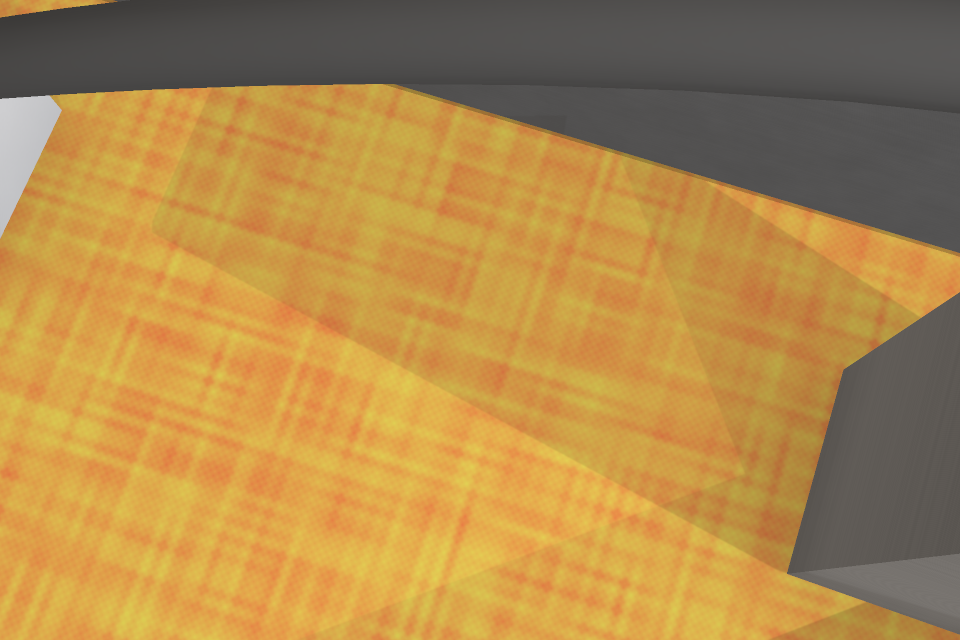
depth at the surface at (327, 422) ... 31.1 centimetres
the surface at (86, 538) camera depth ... 30.3 centimetres
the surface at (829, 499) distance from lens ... 28.1 centimetres
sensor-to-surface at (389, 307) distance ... 31.9 centimetres
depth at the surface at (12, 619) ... 29.8 centimetres
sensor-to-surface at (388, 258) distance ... 32.3 centimetres
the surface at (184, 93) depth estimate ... 33.6 centimetres
